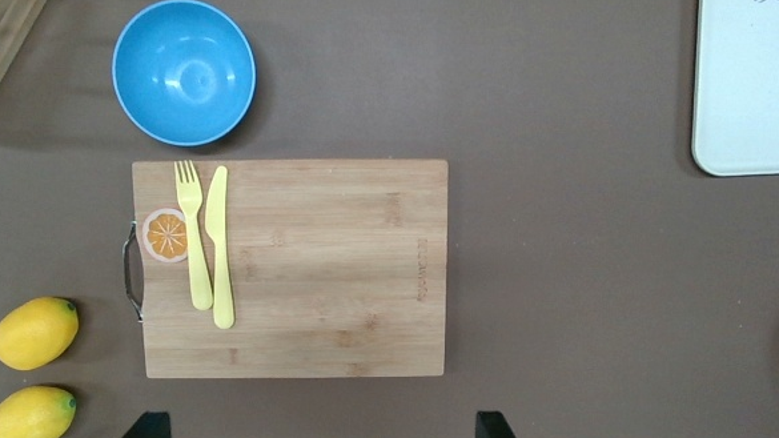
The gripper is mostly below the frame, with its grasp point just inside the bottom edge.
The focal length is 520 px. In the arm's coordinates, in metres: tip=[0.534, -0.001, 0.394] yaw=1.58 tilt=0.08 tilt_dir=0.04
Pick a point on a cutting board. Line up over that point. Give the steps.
Cutting board: at (340, 241)
Where the gripper would land: (346, 225)
Gap right in the picture ≈ -0.007 m
Gap up in the picture ≈ -0.018 m
Picture right, in the arm's axes = (cos(yaw), sin(yaw)) = (cos(1.58), sin(1.58)) = (-0.009, 1.000)
Picture up, in the arm's axes = (-sin(yaw), cos(yaw)) = (-1.000, -0.009)
Move = gap right × picture right + gap up × picture up = -0.007 × (-0.009, 1.000) + (-0.018) × (-1.000, -0.009) = (0.018, -0.007) m
New position = tip + move = (0.534, -0.001) + (0.018, -0.007) = (0.552, -0.008) m
Length of the move = √(0.018² + (-0.007)²) = 0.019 m
Lined up before the move (within 0.02 m)? 0.019 < 0.02, so yes
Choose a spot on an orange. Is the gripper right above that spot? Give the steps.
Orange: at (164, 229)
Where the gripper would land: (346, 225)
Gap right in the picture ≈ -0.191 m
Gap up in the picture ≈ 0.001 m
Picture right, in the arm's axes = (cos(yaw), sin(yaw)) = (cos(1.58), sin(1.58)) = (-0.009, 1.000)
Picture up, in the arm's axes = (-sin(yaw), cos(yaw)) = (-1.000, -0.009)
Move = gap right × picture right + gap up × picture up = -0.191 × (-0.009, 1.000) + 0.001 × (-1.000, -0.009) = (0.001, -0.191) m
New position = tip + move = (0.534, -0.001) + (0.001, -0.191) = (0.535, -0.192) m
Length of the move = √(0.001² + (-0.191)²) = 0.191 m
Lined up (within 0.02 m)? 0.191 ≥ 0.02, so no
